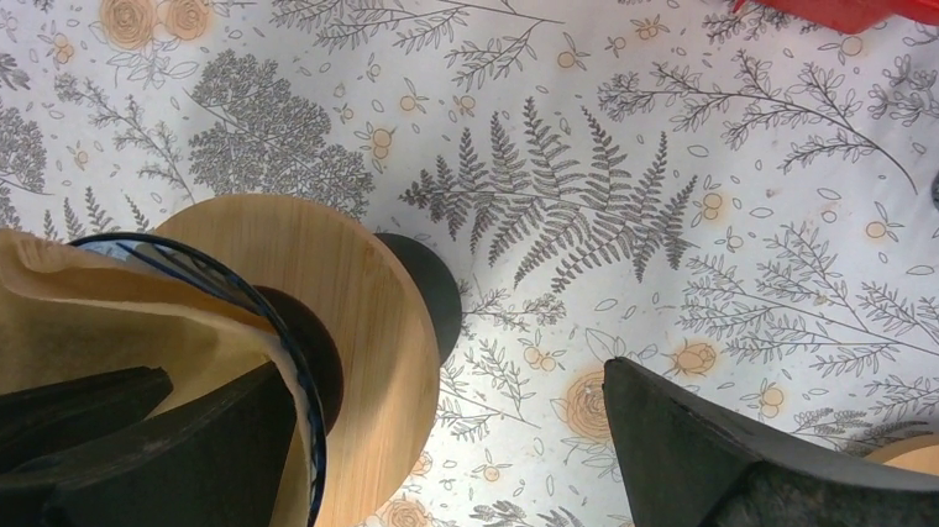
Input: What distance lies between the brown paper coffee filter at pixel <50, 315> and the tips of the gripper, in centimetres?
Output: Something like 9.8 cm.
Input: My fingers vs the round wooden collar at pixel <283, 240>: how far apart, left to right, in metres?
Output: Close to 0.053 m to the left.
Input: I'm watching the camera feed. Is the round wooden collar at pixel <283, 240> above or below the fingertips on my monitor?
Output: The round wooden collar at pixel <283, 240> appears above the fingertips in the shot.
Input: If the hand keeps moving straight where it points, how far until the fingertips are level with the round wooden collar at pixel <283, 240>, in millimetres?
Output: About 41 mm, forward only.
